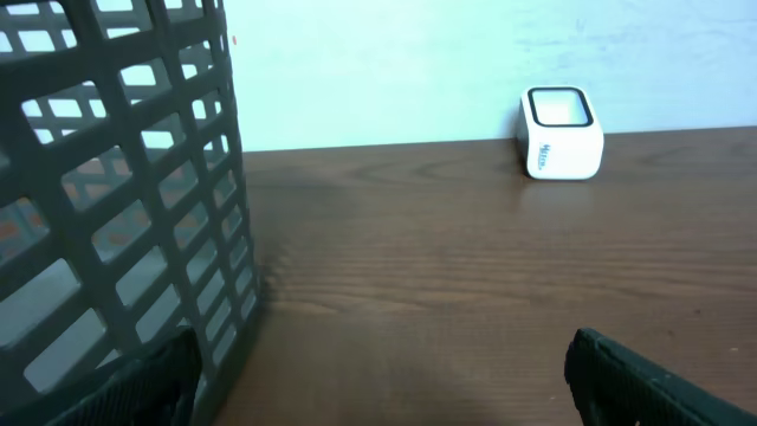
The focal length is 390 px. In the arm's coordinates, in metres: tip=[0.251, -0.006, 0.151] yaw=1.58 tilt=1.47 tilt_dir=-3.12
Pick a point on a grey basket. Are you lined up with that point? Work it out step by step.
Grey basket: pixel (116, 57)
Going straight down, the gripper lands: below the picture
Offset right in the picture ≈ -0.088 m
Offset up in the picture ≈ 0.076 m
Picture right, in the arm's axes = (cos(yaw), sin(yaw)) = (cos(1.58), sin(1.58)) = (-0.009, 1.000)
Picture up, in the arm's axes = (-sin(yaw), cos(yaw)) = (-1.000, -0.009)
Move = offset right × picture right + offset up × picture up = -0.088 × (-0.009, 1.000) + 0.076 × (-1.000, -0.009) = (-0.075, -0.089) m
New position = tip + move = (0.251, -0.006) + (-0.075, -0.089) = (0.176, -0.095) m
Distance to move = √((-0.075)² + (-0.089)²) = 0.116 m
Lined up (within 0.02 m)? 0.116 ≥ 0.02, so no
